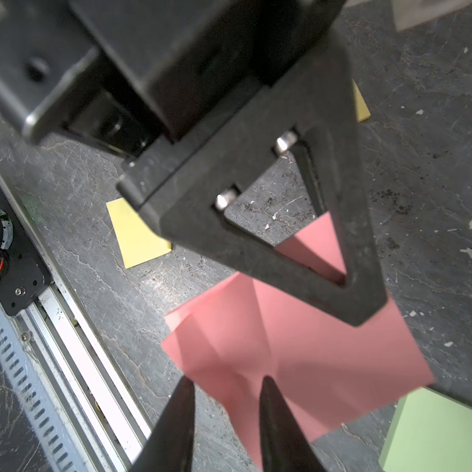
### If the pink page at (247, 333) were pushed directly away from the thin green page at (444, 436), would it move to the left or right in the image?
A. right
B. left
B

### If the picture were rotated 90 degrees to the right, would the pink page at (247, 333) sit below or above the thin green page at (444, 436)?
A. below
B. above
B

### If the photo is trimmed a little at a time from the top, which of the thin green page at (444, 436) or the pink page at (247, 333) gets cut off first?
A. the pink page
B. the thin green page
A

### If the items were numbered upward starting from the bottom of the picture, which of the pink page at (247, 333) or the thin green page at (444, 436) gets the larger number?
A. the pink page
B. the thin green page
A

